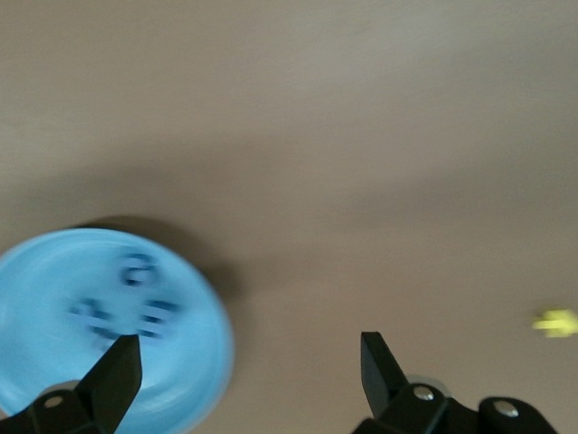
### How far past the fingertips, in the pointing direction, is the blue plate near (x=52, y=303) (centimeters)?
about 13.2 centimeters

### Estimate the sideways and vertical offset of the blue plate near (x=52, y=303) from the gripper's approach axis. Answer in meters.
left by 0.166 meters, down by 0.036 meters

